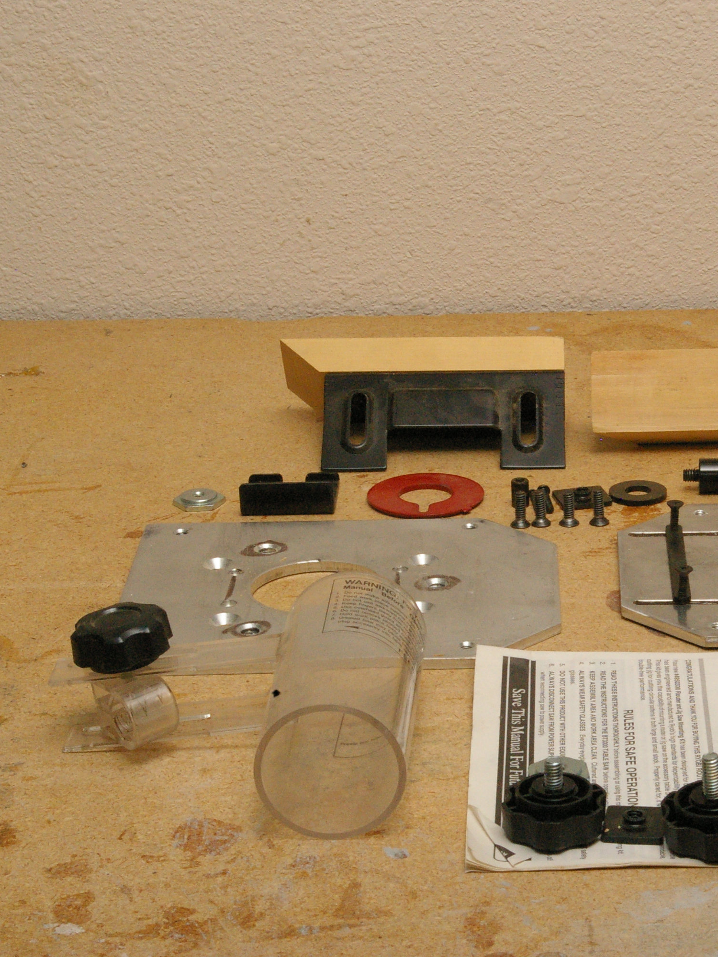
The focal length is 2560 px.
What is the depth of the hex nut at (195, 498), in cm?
148.8
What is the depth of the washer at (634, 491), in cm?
149.7
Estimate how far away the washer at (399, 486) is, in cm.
149.6
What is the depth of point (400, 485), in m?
1.494
